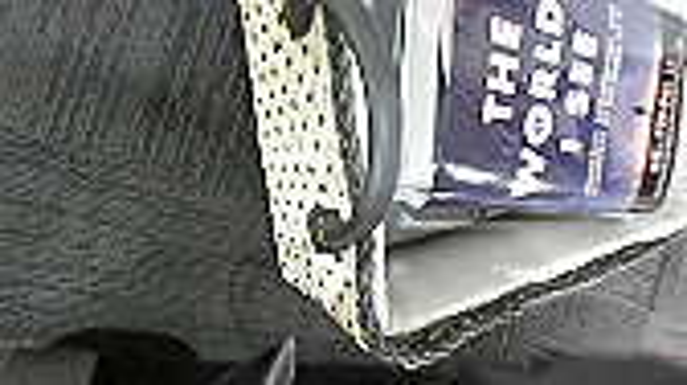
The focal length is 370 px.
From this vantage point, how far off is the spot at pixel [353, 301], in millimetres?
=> 212 mm
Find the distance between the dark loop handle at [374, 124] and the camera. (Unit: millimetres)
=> 148 mm
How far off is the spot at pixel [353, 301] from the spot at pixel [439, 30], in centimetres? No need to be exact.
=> 15 cm
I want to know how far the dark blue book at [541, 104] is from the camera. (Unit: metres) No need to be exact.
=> 0.23 m
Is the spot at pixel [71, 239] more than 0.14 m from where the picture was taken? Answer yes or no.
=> yes
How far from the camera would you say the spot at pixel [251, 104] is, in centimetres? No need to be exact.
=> 33 cm
